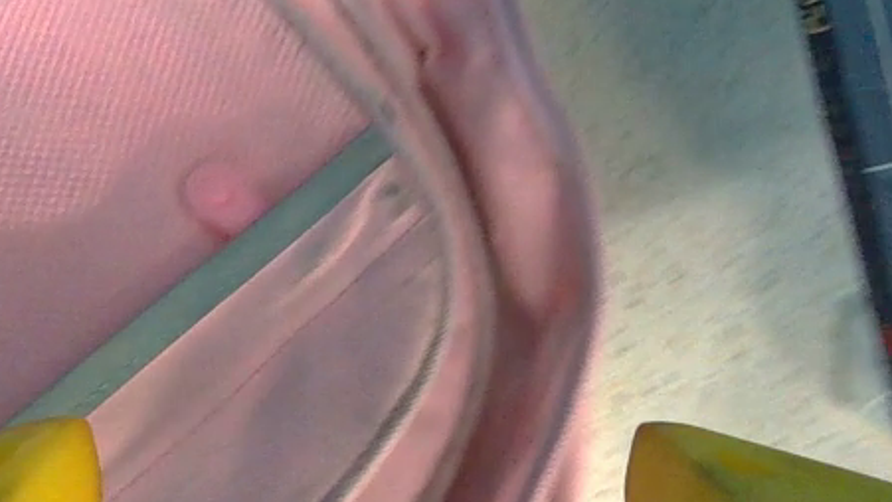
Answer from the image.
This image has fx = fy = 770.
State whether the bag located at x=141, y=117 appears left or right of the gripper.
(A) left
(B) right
(A)
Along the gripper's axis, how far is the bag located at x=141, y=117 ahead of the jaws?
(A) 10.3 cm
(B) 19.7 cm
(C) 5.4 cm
(A)
